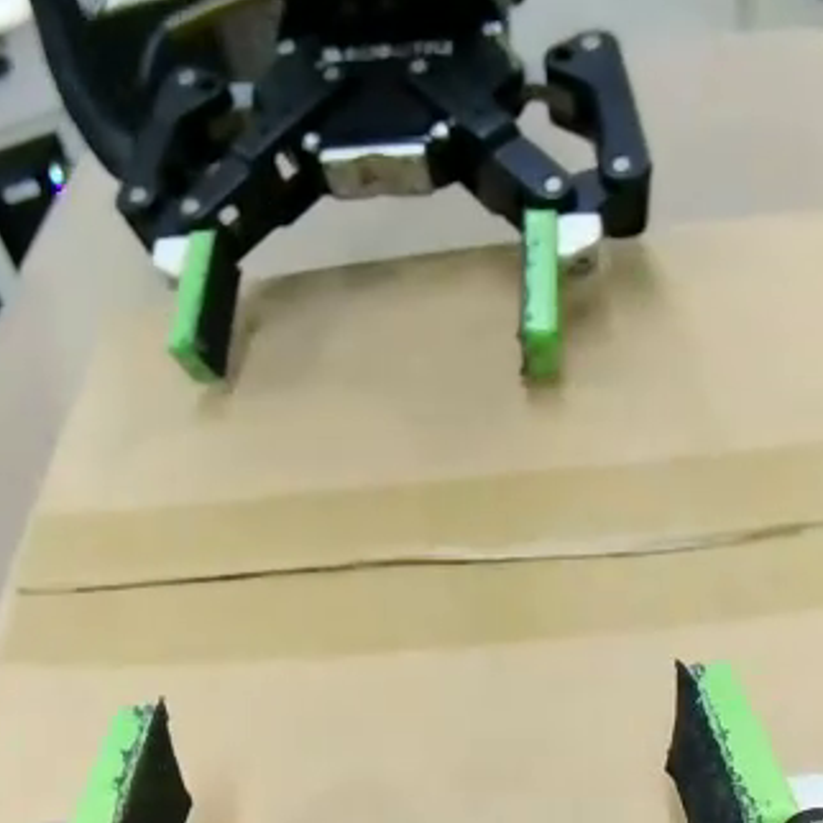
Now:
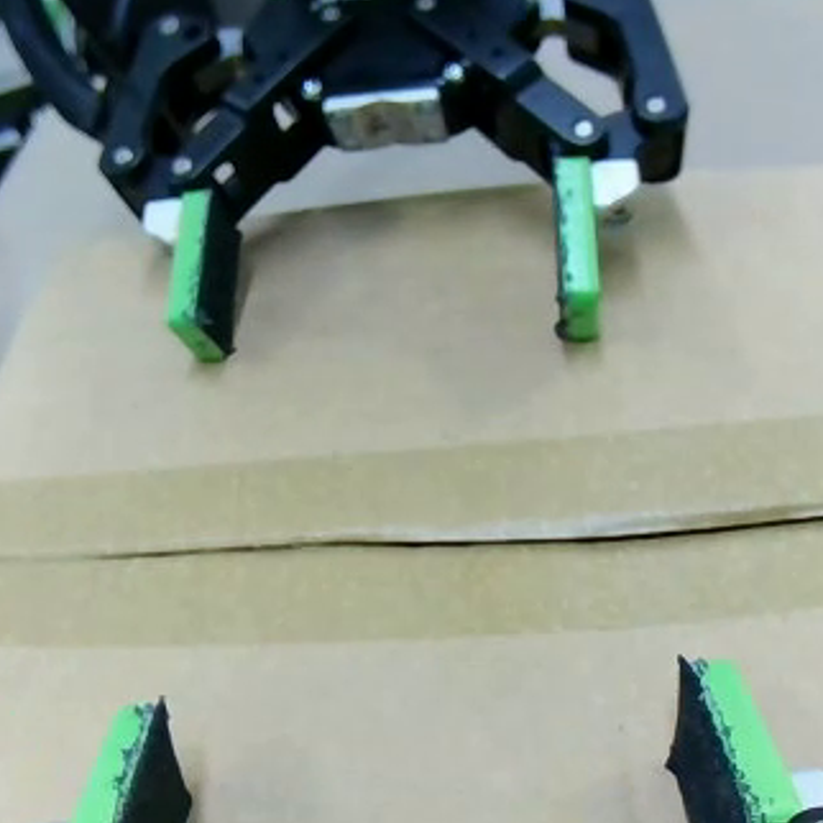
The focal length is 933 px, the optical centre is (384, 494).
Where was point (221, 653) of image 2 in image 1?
[290, 666]
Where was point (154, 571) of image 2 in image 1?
[224, 596]
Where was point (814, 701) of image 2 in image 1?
[817, 691]
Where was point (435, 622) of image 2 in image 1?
[481, 633]
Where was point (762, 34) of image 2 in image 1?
[763, 76]
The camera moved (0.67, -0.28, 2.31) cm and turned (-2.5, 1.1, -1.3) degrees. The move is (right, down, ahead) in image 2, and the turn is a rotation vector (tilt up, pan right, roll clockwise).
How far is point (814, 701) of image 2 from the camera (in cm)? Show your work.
Same point in image 1: (817, 691)
Lens distortion: too large to triangulate
Estimated depth: about 14.7 cm
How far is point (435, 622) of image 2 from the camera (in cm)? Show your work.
Same point in image 1: (481, 633)
Lens distortion: small
With the camera's turn undone = (481, 633) rotated by (2.5, -1.1, 1.3) degrees = (460, 593)
Shift in y = 593 - 622 = -29 px
Pixels from centre = 593 - 494 = 99 px
Depth = (focal length * move down - pixels from centre * move ahead) / shift = (933 * (-0.28) - 99 * 2.31) / (-29) = (-261.24 - 228.69) / (-29) = -489.93 / (-29) = 16.9 cm
